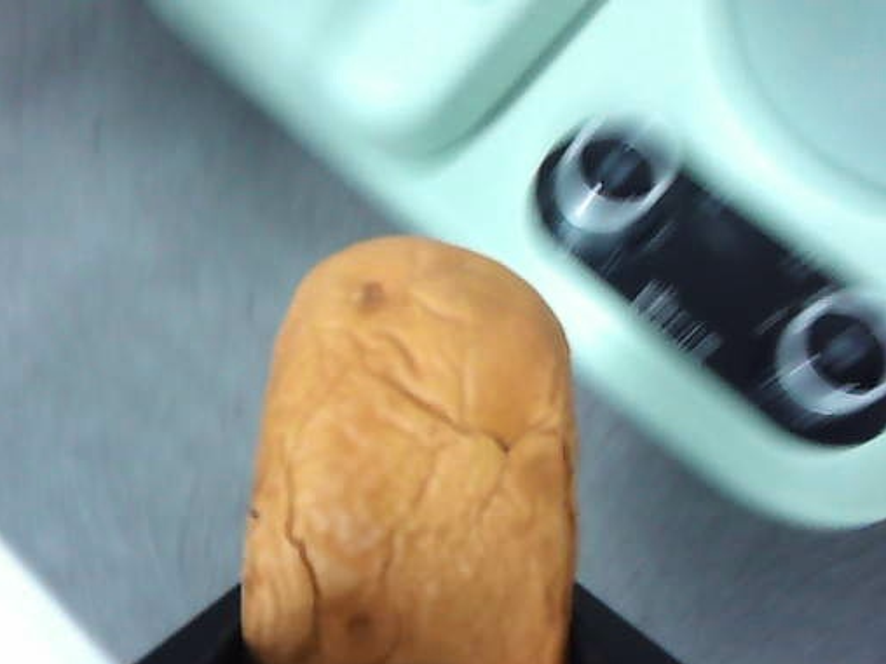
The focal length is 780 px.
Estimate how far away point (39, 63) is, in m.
0.386
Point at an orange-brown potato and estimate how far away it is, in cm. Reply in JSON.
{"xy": [410, 567], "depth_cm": 8.9}
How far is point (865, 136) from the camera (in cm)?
22.8
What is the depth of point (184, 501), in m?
0.333
